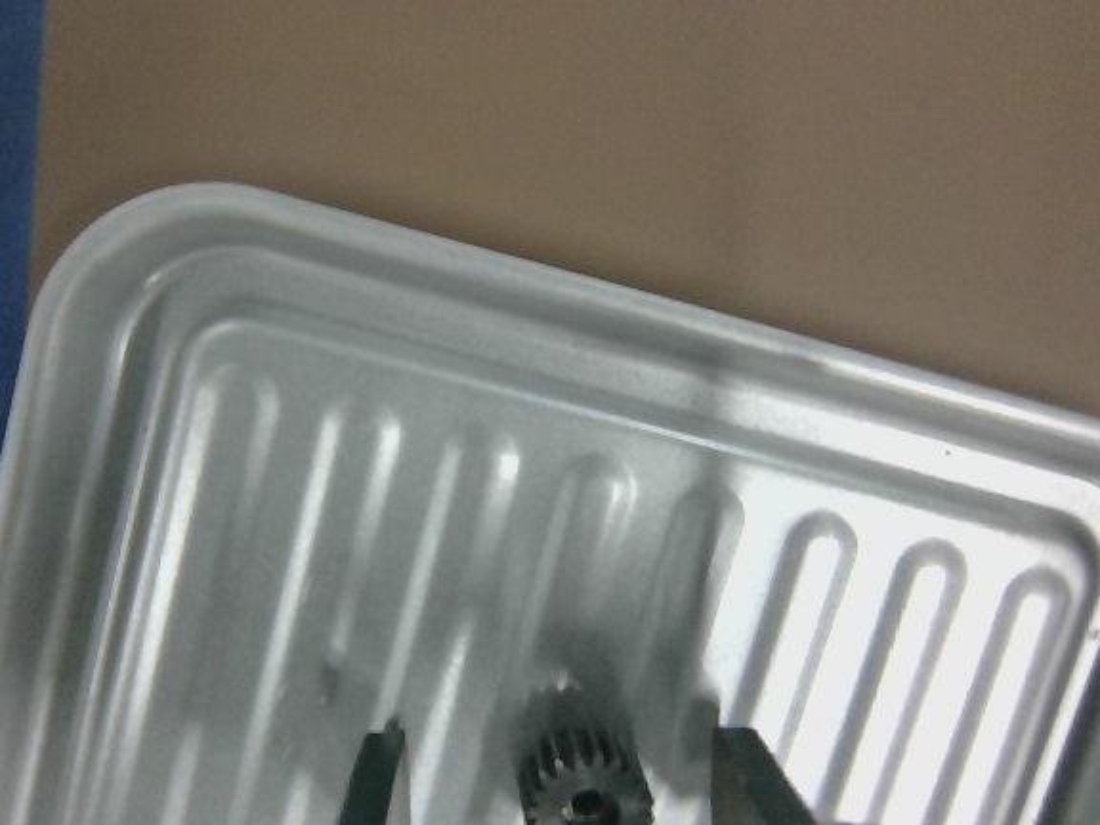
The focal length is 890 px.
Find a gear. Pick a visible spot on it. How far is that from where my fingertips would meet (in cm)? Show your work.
Where the fingertips would meet: pixel (558, 778), depth ≈ 16.0 cm
Gear: pixel (589, 806), depth ≈ 15.0 cm
Ahead = object depth - fingertip depth = 15.0 - 16.0 = -1.0 cm
Right of the fingertips ≈ 0.4 cm
Down from the fingertips ≈ 0.1 cm
Straight-line distance = √(ahead² + right² + down²) = √((-1.0)² + 0.4² + 0.1²) = 1.1 cm
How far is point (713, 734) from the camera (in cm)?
15.9
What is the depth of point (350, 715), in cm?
15.5
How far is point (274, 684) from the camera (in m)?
0.153
